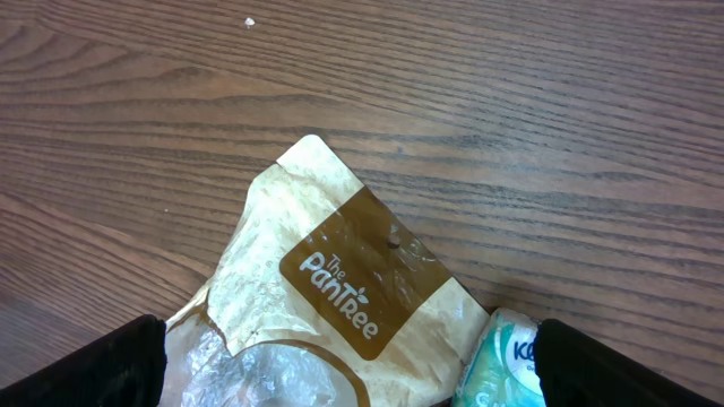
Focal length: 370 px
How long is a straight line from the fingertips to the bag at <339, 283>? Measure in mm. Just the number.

96

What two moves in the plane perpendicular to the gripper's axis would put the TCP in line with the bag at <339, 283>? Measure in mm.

10 to the left; 46 down

